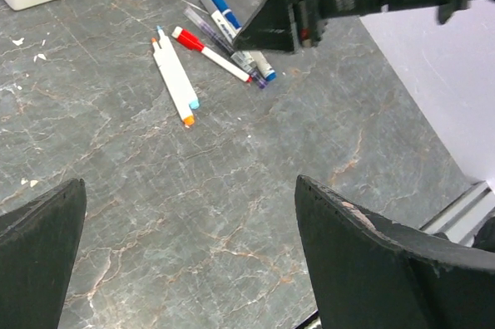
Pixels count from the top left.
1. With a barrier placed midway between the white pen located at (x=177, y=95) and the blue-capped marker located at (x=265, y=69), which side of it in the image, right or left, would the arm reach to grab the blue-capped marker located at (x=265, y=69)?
right
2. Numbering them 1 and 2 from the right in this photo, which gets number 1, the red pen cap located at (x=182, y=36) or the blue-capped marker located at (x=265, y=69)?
the blue-capped marker
